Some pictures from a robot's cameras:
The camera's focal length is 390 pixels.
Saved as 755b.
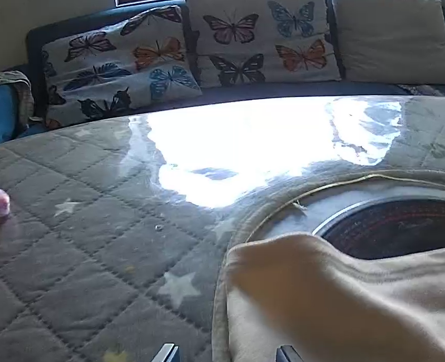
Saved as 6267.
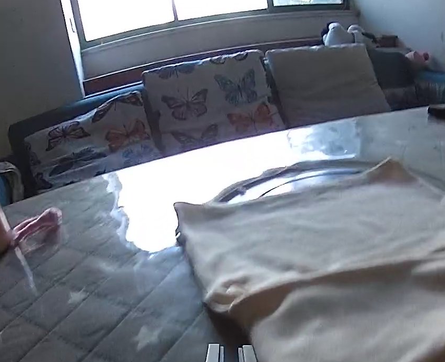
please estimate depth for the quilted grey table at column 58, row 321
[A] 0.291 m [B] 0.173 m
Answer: [A]
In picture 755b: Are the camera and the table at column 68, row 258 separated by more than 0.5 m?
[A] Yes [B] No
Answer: [B]
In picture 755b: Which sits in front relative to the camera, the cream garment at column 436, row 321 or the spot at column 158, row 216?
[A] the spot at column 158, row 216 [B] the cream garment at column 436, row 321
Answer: [B]
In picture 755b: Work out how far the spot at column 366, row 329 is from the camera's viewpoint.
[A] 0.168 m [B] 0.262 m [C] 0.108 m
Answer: [A]
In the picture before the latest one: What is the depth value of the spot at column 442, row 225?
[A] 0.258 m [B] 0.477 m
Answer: [A]
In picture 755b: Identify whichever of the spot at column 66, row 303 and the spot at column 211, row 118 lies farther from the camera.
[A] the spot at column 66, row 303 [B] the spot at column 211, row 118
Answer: [B]
